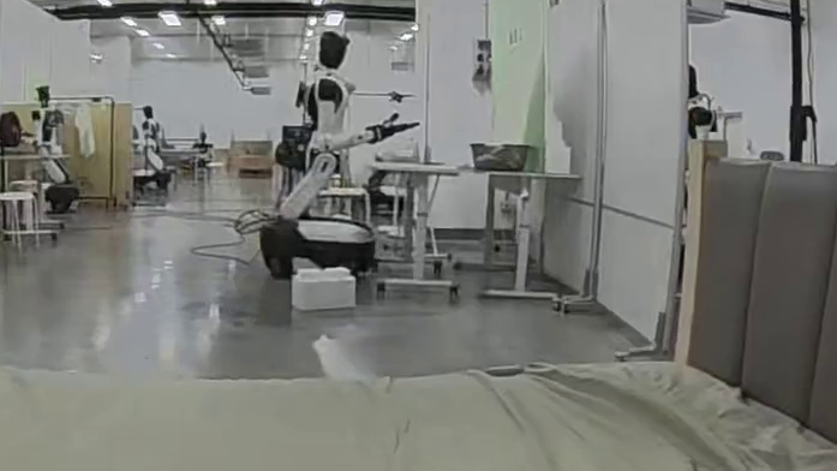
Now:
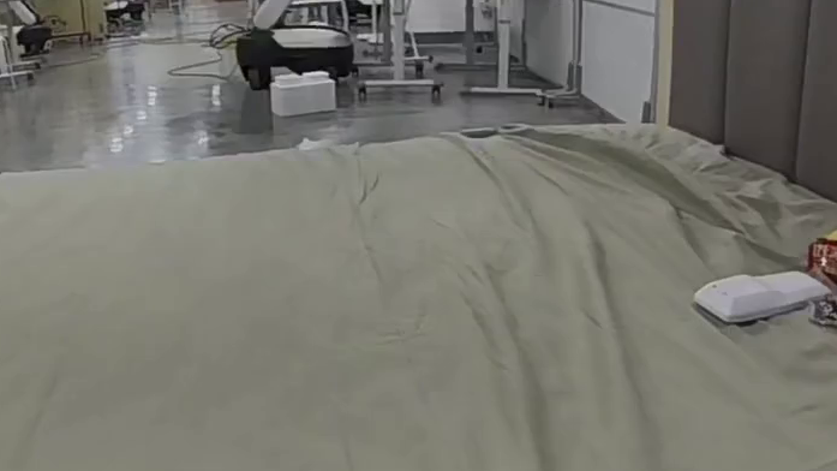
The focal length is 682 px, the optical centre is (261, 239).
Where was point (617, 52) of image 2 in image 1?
[633, 261]
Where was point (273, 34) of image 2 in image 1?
[297, 225]
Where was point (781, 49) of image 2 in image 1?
[800, 300]
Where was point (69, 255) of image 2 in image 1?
out of view
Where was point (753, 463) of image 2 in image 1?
out of view
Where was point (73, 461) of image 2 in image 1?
out of view
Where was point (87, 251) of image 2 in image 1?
out of view
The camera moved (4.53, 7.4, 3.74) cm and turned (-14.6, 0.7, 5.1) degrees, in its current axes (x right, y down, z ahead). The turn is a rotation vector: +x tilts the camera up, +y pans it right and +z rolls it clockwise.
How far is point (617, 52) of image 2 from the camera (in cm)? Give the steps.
Match in image 1: (633, 261)
Lens distortion: too large to triangulate
Depth ≈ 270.7 cm
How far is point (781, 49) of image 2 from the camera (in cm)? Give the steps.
Match in image 1: (800, 300)
Lens distortion: too large to triangulate
Depth ≈ 68.7 cm
